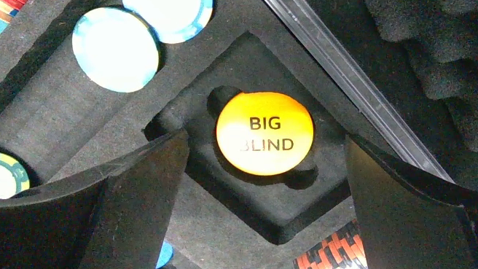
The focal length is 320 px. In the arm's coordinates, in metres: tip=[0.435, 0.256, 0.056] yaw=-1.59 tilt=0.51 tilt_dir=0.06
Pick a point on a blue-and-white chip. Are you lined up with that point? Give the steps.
Blue-and-white chip: at (114, 43)
Going straight down, the gripper lands at: (264, 132)
Offset right in the picture ≈ -0.066 m
Offset up in the picture ≈ 0.044 m
Picture right, in the arm's axes = (cos(yaw), sin(yaw)) = (cos(-1.59), sin(-1.59)) = (-0.019, -1.000)
Picture up, in the arm's axes = (-sin(yaw), cos(yaw)) = (1.000, -0.019)
Move = offset right * picture right + offset up * picture up = -0.066 * (-0.019, -1.000) + 0.044 * (1.000, -0.019) = (0.045, 0.065) m
Target = tip + move = (0.435, 0.256) + (0.045, 0.065) = (0.480, 0.321) m
Length of the move = sqrt(0.045^2 + 0.065^2) = 0.079 m
Lined up (within 0.02 m)? 0.079 >= 0.02, so no
